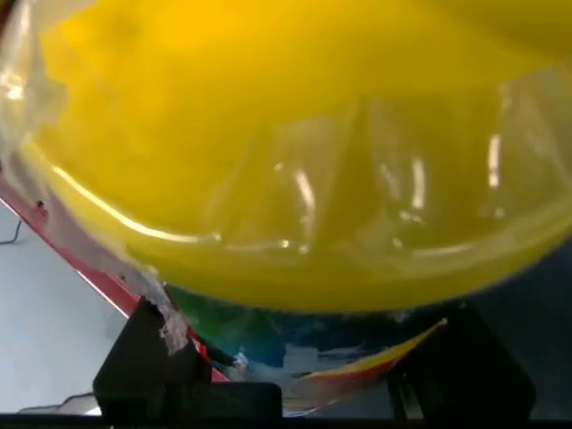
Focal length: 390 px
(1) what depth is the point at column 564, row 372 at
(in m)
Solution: 0.299 m
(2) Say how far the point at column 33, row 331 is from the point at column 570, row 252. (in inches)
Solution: 55.1 in
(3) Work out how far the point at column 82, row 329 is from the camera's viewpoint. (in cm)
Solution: 121.3 cm
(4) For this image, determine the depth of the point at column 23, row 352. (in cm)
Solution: 118.9 cm
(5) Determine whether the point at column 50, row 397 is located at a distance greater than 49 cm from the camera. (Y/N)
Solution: Y
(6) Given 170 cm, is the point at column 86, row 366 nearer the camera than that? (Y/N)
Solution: Y
